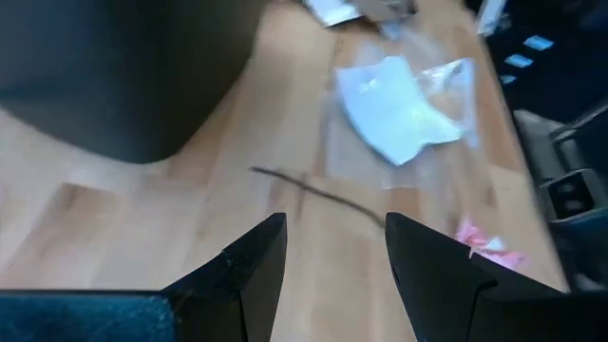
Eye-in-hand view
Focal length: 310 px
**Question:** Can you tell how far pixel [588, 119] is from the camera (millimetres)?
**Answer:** ~1804 mm

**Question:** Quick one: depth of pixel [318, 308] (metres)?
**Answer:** ~0.202 m

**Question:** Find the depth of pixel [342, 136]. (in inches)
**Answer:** ~11.3 in

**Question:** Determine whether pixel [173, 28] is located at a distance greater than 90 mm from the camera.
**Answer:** Yes

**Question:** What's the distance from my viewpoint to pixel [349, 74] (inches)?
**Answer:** ~13.2 in

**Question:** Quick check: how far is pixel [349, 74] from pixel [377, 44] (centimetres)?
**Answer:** ~8.4 cm

